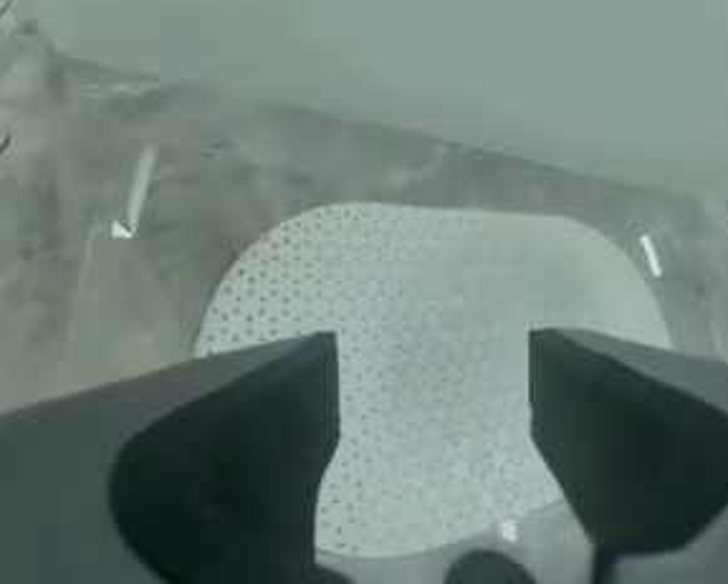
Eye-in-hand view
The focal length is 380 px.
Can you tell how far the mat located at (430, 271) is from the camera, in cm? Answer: 48.2 centimetres
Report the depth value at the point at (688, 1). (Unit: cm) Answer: 27.6 centimetres
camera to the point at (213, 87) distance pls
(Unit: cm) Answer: 47.3 centimetres
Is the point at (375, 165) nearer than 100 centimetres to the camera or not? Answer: yes
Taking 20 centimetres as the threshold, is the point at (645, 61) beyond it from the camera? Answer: yes
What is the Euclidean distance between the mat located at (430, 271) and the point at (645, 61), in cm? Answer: 44.9 centimetres
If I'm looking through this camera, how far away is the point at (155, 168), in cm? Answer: 42.0 centimetres
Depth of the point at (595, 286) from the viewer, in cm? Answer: 56.2 centimetres
